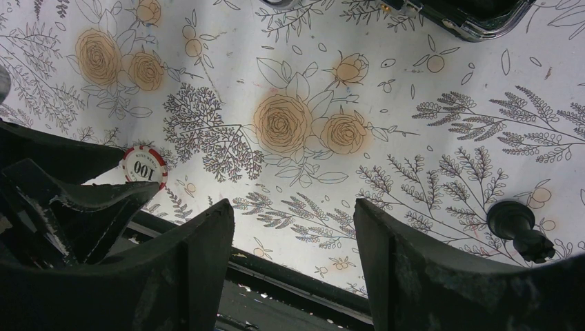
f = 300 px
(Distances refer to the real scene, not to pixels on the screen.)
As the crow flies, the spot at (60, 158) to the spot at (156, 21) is 108 millimeters.
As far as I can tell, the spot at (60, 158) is 185 millimeters from the camera.
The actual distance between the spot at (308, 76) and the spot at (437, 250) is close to 135 millimeters.
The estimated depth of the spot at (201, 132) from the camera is 216 millimeters.
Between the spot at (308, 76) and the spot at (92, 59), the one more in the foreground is the spot at (308, 76).
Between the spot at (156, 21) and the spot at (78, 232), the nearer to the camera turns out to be the spot at (78, 232).
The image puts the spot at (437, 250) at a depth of 82 millimeters.
